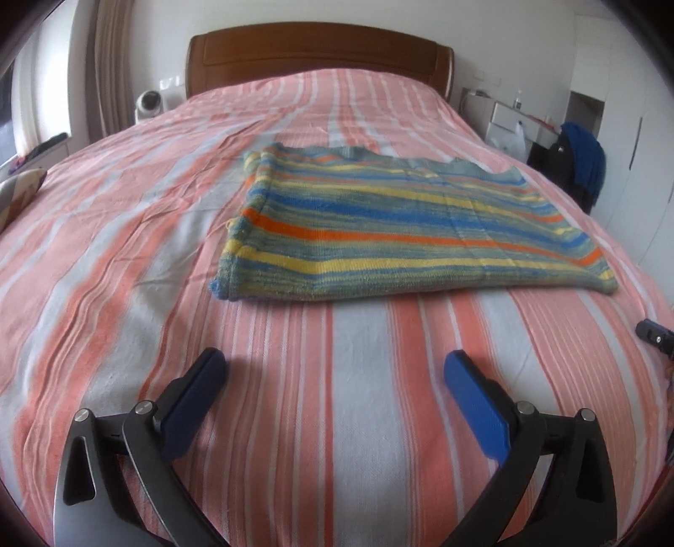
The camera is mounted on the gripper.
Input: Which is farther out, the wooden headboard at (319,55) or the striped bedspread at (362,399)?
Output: The wooden headboard, I'd say.
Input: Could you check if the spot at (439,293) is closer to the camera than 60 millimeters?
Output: Nope.
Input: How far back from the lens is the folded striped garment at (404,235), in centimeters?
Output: I'd say 15.4 centimeters.
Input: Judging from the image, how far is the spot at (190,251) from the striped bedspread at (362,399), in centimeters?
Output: Best guess: 12.0 centimeters.
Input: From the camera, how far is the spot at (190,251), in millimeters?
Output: Roughly 134 millimeters.
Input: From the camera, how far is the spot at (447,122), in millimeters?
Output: The spot at (447,122) sits about 1067 millimeters away.
